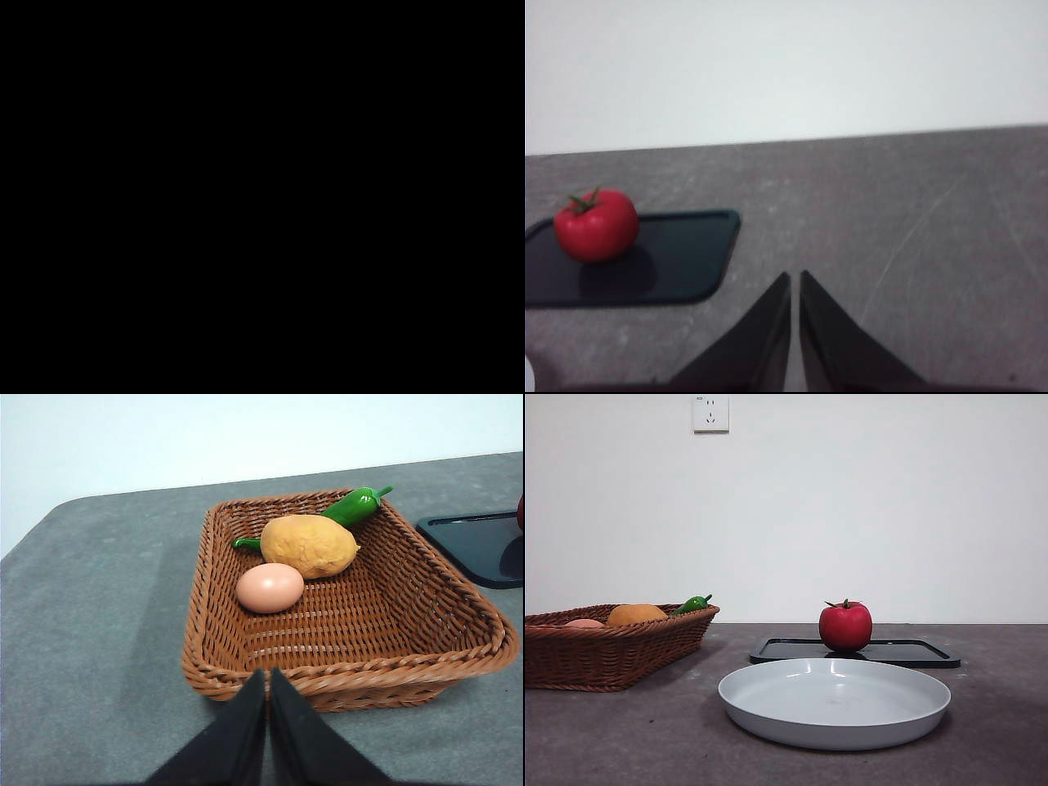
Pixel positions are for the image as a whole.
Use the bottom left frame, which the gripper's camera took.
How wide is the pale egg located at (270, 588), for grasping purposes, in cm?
5.8 centimetres.
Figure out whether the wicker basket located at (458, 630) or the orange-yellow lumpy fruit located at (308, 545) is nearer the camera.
The wicker basket.
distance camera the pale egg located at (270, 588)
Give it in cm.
30.9 centimetres.
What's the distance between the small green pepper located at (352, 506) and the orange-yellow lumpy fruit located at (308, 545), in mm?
85 millimetres.
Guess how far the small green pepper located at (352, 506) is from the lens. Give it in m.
0.386 metres.
